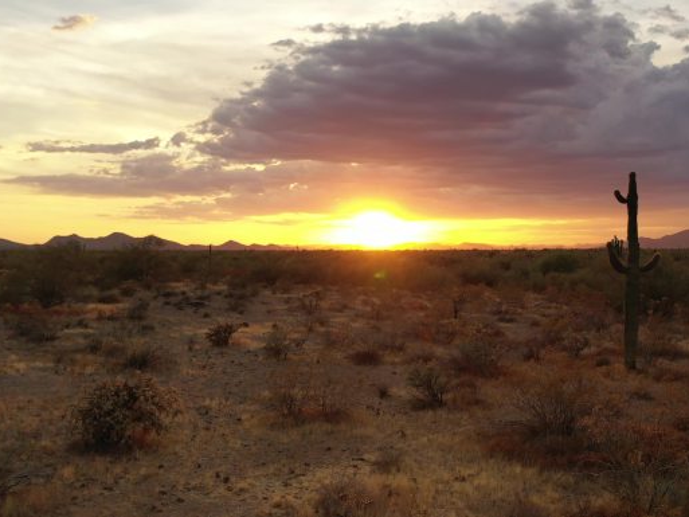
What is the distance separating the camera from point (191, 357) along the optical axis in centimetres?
1762

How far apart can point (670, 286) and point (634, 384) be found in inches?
594

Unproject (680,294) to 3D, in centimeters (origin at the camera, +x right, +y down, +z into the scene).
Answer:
(1479, 160, 2712)

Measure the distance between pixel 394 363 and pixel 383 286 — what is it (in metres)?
20.1

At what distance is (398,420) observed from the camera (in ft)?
39.9

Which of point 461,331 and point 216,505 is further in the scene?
point 461,331

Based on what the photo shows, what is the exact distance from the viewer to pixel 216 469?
32.0 ft

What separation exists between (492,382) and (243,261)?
4140cm

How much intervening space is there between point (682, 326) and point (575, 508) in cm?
1753

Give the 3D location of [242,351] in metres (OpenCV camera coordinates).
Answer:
(-2.95, 2.69, 18.61)

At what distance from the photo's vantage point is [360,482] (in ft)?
28.8

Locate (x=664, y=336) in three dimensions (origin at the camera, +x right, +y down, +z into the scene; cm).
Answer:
(1020, 249, 1967)

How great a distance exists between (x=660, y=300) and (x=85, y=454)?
24744mm

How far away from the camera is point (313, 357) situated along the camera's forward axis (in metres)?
17.7

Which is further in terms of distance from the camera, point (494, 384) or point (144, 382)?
point (494, 384)

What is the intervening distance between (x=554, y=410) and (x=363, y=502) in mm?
4144

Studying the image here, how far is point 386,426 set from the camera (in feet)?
38.7

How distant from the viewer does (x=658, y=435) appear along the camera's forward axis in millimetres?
9999

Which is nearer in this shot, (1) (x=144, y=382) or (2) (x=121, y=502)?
(2) (x=121, y=502)

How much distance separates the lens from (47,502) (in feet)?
27.3

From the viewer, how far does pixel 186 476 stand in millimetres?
9441

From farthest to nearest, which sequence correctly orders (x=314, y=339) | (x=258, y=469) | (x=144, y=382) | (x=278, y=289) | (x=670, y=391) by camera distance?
1. (x=278, y=289)
2. (x=314, y=339)
3. (x=670, y=391)
4. (x=144, y=382)
5. (x=258, y=469)

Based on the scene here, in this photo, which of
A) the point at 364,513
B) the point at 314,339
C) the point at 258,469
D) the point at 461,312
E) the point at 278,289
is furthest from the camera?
the point at 278,289
